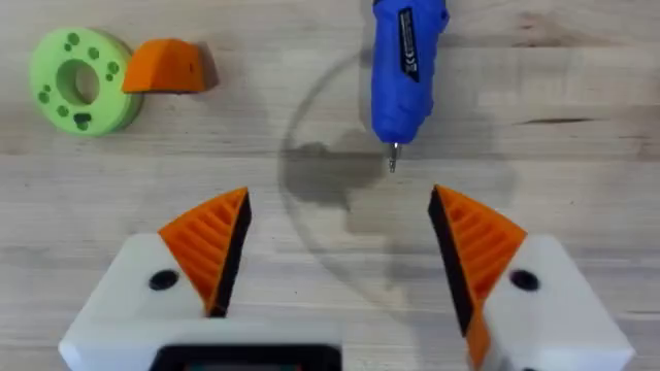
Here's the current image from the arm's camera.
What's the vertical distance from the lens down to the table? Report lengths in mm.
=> around 327 mm
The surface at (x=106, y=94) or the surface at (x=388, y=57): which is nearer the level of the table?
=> the surface at (x=106, y=94)
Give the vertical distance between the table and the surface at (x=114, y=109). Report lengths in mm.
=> around 21 mm
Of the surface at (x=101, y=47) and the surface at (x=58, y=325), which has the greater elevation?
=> the surface at (x=101, y=47)
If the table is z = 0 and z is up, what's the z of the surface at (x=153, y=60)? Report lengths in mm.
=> around 74 mm
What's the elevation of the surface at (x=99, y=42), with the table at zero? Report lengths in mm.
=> around 20 mm
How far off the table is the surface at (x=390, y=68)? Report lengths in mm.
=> around 43 mm
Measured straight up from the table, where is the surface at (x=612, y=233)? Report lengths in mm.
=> around 0 mm
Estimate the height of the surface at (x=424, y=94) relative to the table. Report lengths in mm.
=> around 39 mm
